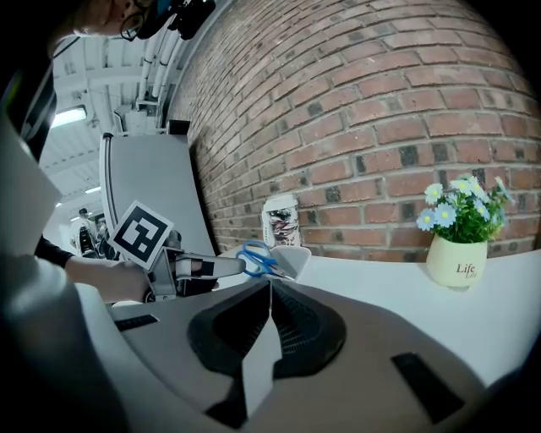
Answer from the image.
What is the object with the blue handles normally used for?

Cutting things

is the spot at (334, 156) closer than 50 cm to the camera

Yes

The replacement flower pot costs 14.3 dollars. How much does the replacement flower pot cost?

14.3 dollars

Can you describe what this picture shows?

A wide-angle view from a gripper shows a white table against a brick wall, with a potted plant with pale blue and white flowers, blue-handled scissors near a white container, and another gripper with a black-and-white square marker on the left.

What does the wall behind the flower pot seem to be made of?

Bricks

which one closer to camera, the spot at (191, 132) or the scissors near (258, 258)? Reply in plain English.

The nearer to the camera, of the spot at (191, 132) and the scissors near (258, 258), is the scissors near (258, 258).

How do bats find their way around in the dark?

Many bats make high-pitched sounds and listen for the echoes.

